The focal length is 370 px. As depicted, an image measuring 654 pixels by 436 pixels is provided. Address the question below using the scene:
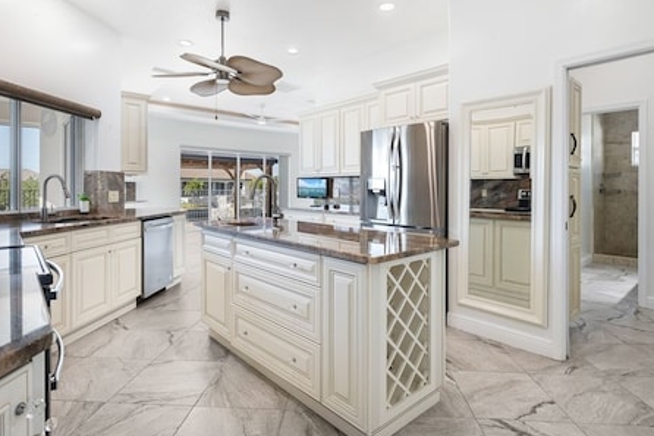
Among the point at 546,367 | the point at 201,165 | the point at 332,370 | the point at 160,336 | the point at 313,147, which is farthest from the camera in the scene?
the point at 201,165

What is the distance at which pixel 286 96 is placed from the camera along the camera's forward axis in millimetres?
6532

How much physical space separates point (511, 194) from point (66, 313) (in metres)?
3.47

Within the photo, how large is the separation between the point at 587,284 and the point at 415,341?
3848mm

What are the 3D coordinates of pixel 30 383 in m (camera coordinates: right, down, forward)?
(-0.62, 0.34, 0.79)

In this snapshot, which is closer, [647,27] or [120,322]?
[647,27]

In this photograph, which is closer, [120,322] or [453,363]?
[453,363]

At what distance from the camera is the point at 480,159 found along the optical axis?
300 centimetres

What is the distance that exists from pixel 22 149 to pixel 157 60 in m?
2.33

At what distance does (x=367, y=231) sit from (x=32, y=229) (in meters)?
2.28

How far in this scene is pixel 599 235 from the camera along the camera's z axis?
5.70m

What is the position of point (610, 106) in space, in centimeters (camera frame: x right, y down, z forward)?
(313, -124, 403)

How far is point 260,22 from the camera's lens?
3.76 meters

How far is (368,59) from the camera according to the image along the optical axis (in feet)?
16.0

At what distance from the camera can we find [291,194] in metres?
9.54

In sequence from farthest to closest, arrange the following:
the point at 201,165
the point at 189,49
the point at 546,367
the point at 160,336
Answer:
1. the point at 201,165
2. the point at 189,49
3. the point at 160,336
4. the point at 546,367

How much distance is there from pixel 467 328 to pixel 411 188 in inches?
49.8

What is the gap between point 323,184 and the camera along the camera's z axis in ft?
17.8

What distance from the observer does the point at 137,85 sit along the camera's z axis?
5.88m

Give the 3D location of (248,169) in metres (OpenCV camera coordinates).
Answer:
(-1.94, -1.22, 9.02)

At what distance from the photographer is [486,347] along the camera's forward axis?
2.89 metres

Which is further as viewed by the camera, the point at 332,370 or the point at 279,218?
the point at 279,218

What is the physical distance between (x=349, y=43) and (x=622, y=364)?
3.96 meters
